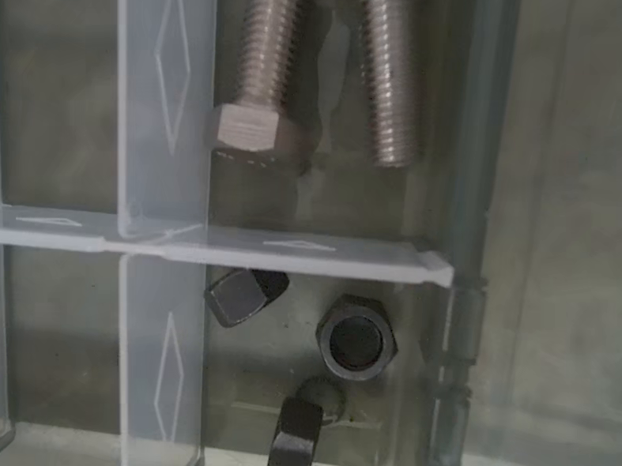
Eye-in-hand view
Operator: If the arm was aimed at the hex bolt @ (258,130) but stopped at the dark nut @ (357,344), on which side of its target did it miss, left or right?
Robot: right
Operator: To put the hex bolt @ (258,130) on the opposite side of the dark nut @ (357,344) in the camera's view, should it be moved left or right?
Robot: right
